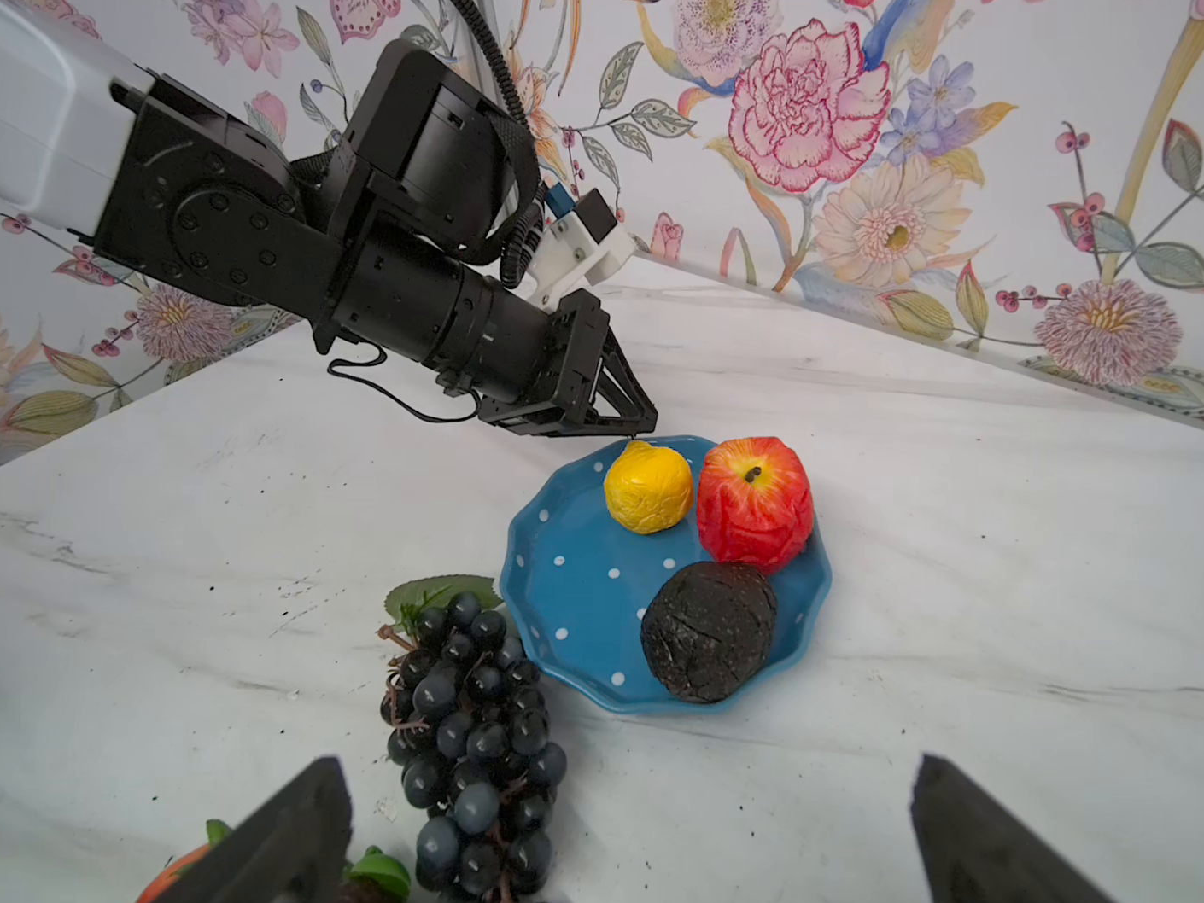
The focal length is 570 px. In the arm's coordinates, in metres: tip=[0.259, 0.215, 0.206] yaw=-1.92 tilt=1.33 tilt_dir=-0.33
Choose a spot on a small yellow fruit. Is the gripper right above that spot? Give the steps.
Small yellow fruit: at (650, 477)
Spot straight below the gripper: below the image
Error right in the image ≈ -0.001 m
Error up in the image ≈ 0.232 m
Image right, in the arm's axes = (cos(yaw), sin(yaw)) = (cos(-1.92), sin(-1.92)) = (-0.342, -0.940)
Image up, in the arm's axes = (-sin(yaw), cos(yaw)) = (0.940, -0.342)
Move = error right × image right + error up × image up = -0.001 × (-0.342, -0.940) + 0.232 × (0.940, -0.342) = (0.218, -0.078) m
Target = tip + move = (0.259, 0.215) + (0.218, -0.078) = (0.477, 0.137) m
Distance to move = √(0.218² + (-0.078)²) = 0.232 m
Lined up (within 0.02 m)? 0.232 ≥ 0.02, so no
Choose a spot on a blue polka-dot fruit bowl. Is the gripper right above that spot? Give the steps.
Blue polka-dot fruit bowl: at (581, 576)
Spot straight below the gripper: below the image
Error right in the image ≈ -0.048 m
Error up in the image ≈ 0.198 m
Image right, in the arm's axes = (cos(yaw), sin(yaw)) = (cos(-1.92), sin(-1.92)) = (-0.342, -0.940)
Image up, in the arm's axes = (-sin(yaw), cos(yaw)) = (0.940, -0.342)
Move = error right × image right + error up × image up = -0.048 × (-0.342, -0.940) + 0.198 × (0.940, -0.342) = (0.203, -0.023) m
Target = tip + move = (0.259, 0.215) + (0.203, -0.023) = (0.462, 0.192) m
Distance to move = √(0.203² + (-0.023)²) = 0.204 m
Lined up (within 0.02 m)? 0.204 ≥ 0.02, so no
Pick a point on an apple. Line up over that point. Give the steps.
Apple: at (752, 480)
Spot straight below the gripper: below the image
Error right in the image ≈ 0.056 m
Error up in the image ≈ 0.198 m
Image right, in the arm's axes = (cos(yaw), sin(yaw)) = (cos(-1.92), sin(-1.92)) = (-0.342, -0.940)
Image up, in the arm's axes = (-sin(yaw), cos(yaw)) = (0.940, -0.342)
Move = error right × image right + error up × image up = 0.056 × (-0.342, -0.940) + 0.198 × (0.940, -0.342) = (0.167, -0.120) m
Target = tip + move = (0.259, 0.215) + (0.167, -0.120) = (0.426, 0.095) m
Distance to move = √(0.167² + (-0.120)²) = 0.206 m
Lined up already (within 0.02 m)? 0.206 ≥ 0.02, so no
